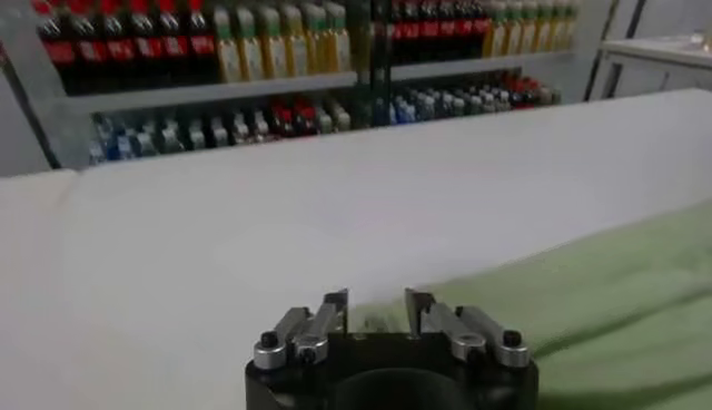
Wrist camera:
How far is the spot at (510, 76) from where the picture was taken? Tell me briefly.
The spot at (510, 76) sits about 1.6 metres away.
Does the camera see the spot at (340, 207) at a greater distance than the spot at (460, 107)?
No
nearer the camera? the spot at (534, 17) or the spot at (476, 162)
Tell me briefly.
the spot at (476, 162)
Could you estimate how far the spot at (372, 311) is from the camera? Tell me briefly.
It's roughly 0.3 metres from the lens.
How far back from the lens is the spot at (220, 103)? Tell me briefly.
Depth: 1.4 metres.
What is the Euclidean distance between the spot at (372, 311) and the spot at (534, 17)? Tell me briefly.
Approximately 1.5 metres.
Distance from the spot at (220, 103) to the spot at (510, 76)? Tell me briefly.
They're about 1.2 metres apart.
